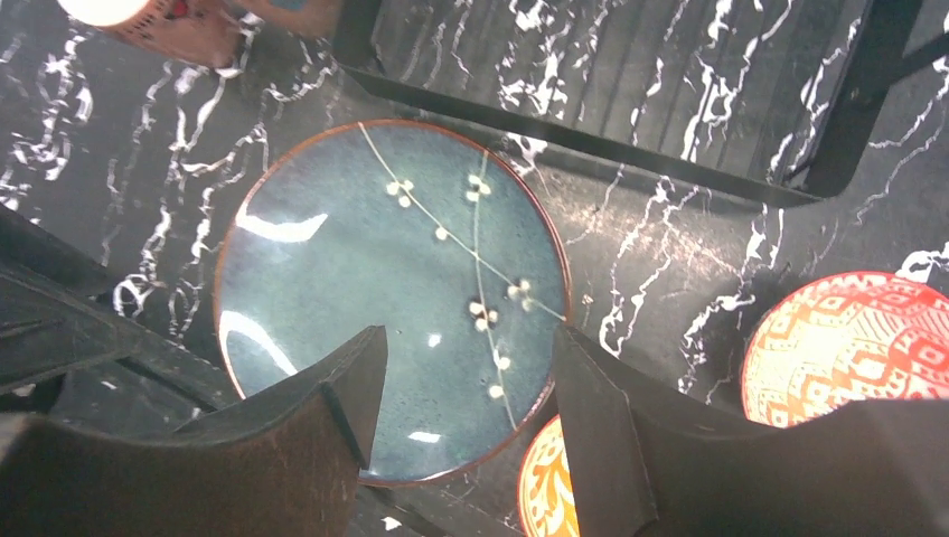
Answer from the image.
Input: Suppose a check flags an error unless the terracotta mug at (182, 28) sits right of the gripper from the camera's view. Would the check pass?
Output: No
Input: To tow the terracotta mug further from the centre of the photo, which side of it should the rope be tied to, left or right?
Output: Left
